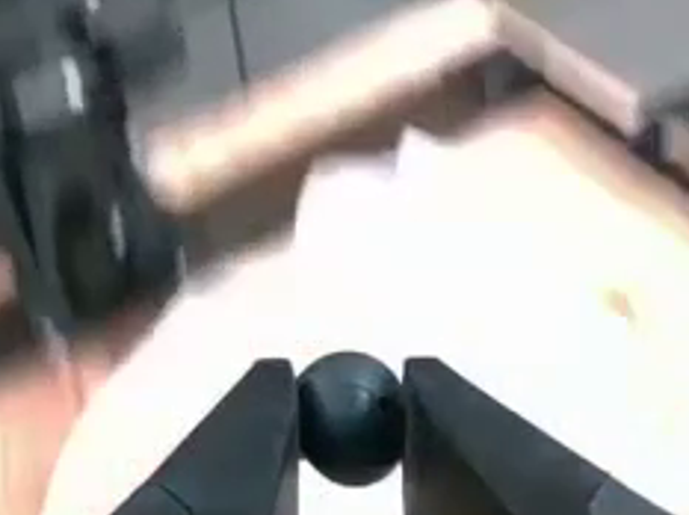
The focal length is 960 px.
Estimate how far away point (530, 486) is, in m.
0.073
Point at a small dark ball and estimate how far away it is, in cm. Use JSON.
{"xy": [350, 386], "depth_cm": 10.3}
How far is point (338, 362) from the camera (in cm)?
10.7
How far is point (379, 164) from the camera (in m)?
0.746
